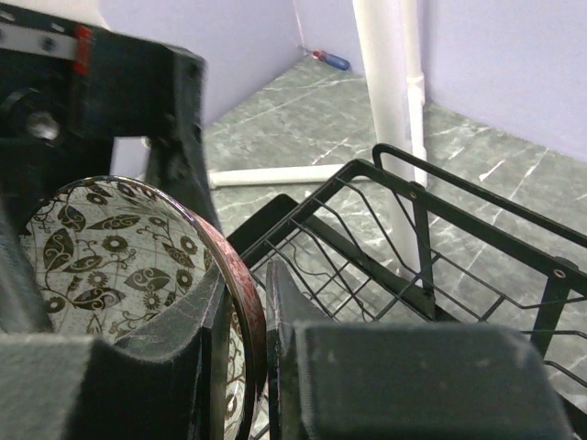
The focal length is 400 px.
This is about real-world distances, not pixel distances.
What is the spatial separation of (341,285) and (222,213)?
0.824 ft

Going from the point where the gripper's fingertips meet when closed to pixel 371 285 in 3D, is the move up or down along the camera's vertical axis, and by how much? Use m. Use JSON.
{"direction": "down", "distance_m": 0.064}

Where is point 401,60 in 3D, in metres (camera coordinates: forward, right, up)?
(0.250, 0.066, 0.099)

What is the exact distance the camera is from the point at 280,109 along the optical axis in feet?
2.634

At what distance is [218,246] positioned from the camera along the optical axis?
0.401 ft

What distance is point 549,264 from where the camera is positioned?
0.223 m

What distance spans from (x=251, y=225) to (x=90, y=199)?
0.409 m

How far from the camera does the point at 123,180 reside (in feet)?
0.442

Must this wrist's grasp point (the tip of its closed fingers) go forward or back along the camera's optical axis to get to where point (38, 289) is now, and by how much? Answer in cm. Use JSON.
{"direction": "back", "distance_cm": 2.5}

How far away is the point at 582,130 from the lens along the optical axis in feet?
1.718

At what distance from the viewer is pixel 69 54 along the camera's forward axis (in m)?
0.164

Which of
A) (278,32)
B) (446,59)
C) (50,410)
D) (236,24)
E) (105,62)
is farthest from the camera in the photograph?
(278,32)

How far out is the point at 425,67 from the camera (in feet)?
2.176

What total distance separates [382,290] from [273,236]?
259 mm

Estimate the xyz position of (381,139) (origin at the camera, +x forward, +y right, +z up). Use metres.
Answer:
(0.295, 0.063, 0.059)

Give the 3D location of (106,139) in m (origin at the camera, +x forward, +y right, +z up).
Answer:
(0.191, -0.092, 0.040)

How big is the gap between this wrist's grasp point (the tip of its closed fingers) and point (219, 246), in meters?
0.029

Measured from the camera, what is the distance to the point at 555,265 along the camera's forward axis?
221 mm

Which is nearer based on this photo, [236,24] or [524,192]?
[524,192]

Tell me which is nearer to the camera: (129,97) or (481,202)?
(129,97)

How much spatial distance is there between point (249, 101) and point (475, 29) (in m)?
0.453

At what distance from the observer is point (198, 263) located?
0.161 meters

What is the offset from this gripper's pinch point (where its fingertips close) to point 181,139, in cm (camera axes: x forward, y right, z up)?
(5.0, -4.2, 5.9)

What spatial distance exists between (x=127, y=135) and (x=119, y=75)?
3.0 centimetres

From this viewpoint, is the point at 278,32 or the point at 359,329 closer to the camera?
the point at 359,329

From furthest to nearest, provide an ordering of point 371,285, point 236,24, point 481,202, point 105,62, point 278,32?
point 278,32
point 236,24
point 481,202
point 371,285
point 105,62

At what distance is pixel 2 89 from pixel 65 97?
0.088ft
